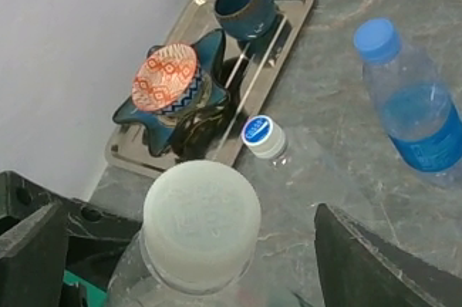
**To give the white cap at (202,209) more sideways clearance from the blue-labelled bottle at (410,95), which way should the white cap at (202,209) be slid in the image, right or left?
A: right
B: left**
B

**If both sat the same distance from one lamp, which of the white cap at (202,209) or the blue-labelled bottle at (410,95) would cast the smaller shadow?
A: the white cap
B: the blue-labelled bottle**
A

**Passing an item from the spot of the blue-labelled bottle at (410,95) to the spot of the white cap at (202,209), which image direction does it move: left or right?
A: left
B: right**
A

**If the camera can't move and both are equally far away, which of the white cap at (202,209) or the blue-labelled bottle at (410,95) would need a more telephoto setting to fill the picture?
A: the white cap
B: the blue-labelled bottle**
A

